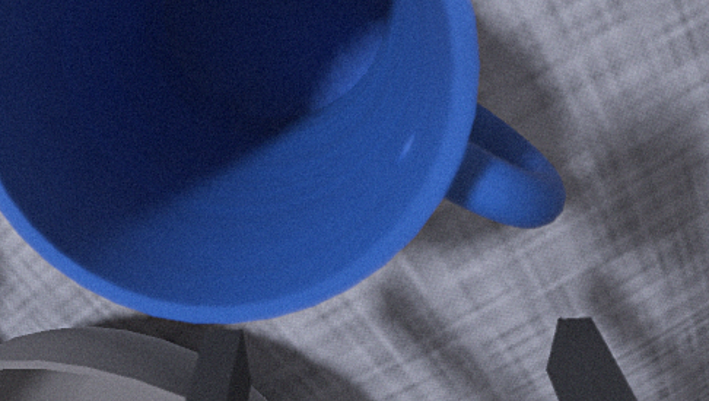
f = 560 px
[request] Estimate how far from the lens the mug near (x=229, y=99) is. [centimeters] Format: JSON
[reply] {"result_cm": 16.2}
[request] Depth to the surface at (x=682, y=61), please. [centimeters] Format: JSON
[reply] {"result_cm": 16.2}
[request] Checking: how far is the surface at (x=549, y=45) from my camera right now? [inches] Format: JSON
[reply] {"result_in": 6.3}
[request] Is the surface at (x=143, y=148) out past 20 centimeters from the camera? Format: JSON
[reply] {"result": false}
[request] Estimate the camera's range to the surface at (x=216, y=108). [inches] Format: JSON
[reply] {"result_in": 6.2}
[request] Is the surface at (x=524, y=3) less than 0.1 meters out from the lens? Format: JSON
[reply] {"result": false}
